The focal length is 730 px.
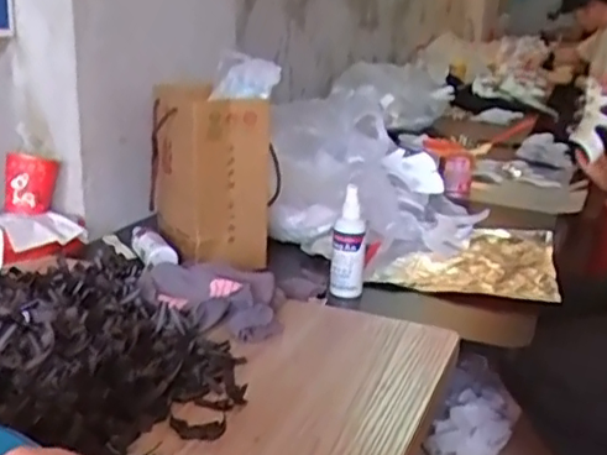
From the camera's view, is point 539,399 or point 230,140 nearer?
point 230,140

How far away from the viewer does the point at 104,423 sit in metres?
0.54

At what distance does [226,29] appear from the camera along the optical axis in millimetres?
1332

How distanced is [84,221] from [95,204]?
0.095 feet

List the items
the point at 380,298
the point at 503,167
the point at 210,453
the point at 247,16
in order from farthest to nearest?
the point at 247,16 → the point at 503,167 → the point at 380,298 → the point at 210,453

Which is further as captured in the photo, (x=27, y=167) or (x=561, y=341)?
(x=561, y=341)

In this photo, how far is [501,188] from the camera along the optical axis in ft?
4.71

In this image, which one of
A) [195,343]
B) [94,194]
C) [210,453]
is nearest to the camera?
[210,453]

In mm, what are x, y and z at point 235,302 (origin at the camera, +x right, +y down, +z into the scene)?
(-69, 76, 742)

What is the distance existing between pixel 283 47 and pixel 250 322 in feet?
4.61

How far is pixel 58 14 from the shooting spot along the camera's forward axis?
0.96 meters

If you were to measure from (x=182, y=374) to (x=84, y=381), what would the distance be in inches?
3.69

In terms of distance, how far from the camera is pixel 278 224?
1.03 metres

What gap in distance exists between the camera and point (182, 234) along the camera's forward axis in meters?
0.93

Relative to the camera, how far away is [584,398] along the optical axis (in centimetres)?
126.1

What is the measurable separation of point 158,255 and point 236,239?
0.10 meters

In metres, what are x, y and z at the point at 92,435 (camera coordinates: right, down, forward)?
(-0.140, 0.139, 0.492)

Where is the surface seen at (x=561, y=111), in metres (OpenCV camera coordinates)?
(0.988, -0.442, 2.776)

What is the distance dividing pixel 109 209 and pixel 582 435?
906mm

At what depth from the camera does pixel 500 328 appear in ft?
2.83

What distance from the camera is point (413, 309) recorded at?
88.6 centimetres

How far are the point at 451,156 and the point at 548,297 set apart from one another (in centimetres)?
53.5

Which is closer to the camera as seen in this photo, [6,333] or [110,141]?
[6,333]
